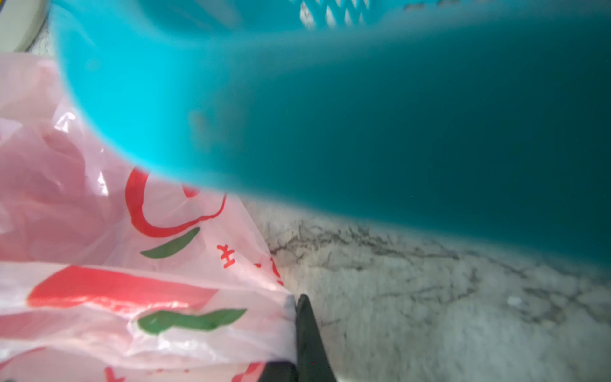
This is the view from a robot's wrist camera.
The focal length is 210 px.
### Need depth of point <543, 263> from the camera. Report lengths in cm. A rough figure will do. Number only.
8

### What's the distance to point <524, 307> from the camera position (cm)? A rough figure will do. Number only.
8

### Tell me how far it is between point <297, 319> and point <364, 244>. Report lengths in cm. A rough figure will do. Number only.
5

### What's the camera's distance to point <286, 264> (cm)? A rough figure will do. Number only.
12

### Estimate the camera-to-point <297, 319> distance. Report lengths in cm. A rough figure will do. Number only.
8

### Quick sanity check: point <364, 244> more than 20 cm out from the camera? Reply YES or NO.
NO

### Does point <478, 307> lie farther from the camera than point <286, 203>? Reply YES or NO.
NO

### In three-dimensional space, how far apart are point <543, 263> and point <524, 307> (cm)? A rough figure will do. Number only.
2

